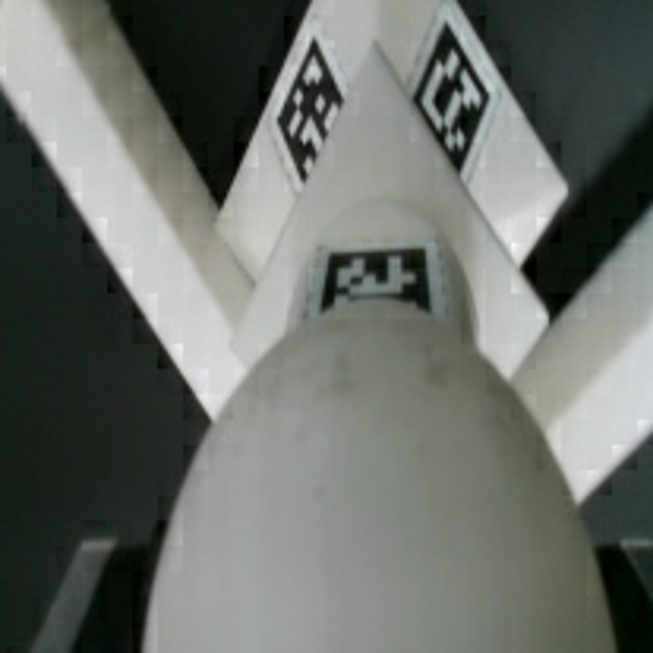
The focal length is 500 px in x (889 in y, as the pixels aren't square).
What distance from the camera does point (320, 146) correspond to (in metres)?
0.160

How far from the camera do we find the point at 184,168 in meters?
0.177

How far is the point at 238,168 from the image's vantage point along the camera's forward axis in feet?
0.596

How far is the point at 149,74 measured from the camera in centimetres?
17.7

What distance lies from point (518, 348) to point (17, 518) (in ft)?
0.724

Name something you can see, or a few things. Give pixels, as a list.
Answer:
- bulb [367,440]

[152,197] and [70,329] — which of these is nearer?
[152,197]

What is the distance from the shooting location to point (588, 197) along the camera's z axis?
0.561 ft

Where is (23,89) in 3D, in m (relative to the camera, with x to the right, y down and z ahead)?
(-0.090, -0.039, 0.150)

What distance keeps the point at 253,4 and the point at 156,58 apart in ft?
0.120

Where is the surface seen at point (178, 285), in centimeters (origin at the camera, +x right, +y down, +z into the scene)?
(-4.8, -0.7, 16.1)

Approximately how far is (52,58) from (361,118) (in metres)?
0.091

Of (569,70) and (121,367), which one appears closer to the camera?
(569,70)

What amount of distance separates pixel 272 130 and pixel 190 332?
0.151ft

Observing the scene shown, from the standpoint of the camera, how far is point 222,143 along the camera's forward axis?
180 millimetres

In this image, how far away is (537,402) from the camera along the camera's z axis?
0.546 feet

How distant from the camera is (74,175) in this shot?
15.5 cm
